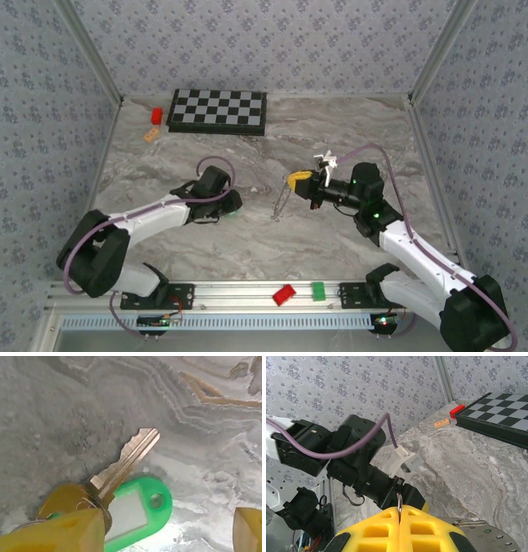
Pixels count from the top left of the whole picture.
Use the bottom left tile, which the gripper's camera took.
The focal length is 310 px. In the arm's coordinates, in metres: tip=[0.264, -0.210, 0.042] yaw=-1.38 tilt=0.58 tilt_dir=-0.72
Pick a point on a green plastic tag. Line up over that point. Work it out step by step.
Green plastic tag: pixel (136, 508)
Going straight down, the gripper lands at: (136, 496)
Gap right in the image: about 0.000 m
Gap up in the image: about -0.004 m
Image right, in the arm's axes = (cos(yaw), sin(yaw)) = (cos(-1.38), sin(-1.38)) = (0.190, -0.982)
Image up, in the arm's axes = (-sin(yaw), cos(yaw)) = (0.982, 0.190)
Move = gap right * image right + gap up * image up = 0.000 * (0.190, -0.982) + (-0.004) * (0.982, 0.190) = (-0.004, -0.001) m
New position = tip + move = (0.264, -0.210) + (-0.004, -0.001) = (0.260, -0.211) m
Distance to move = sqrt((-0.004)^2 + (-0.001)^2) = 0.004 m
Lined up already (within 0.02 m)? 0.004 < 0.02, so yes
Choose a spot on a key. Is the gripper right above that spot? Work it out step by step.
Key: pixel (130, 457)
Going straight down, the gripper lands at: (136, 496)
Gap right in the image: about -0.001 m
Gap up in the image: about 0.015 m
Image right, in the arm's axes = (cos(yaw), sin(yaw)) = (cos(-1.38), sin(-1.38)) = (0.190, -0.982)
Image up, in the arm's axes = (-sin(yaw), cos(yaw)) = (0.982, 0.190)
Move = gap right * image right + gap up * image up = -0.001 * (0.190, -0.982) + 0.015 * (0.982, 0.190) = (0.015, 0.004) m
New position = tip + move = (0.264, -0.210) + (0.015, 0.004) = (0.279, -0.206) m
Distance to move = sqrt(0.015^2 + 0.004^2) = 0.016 m
Lined up (within 0.02 m)? 0.016 < 0.02, so yes
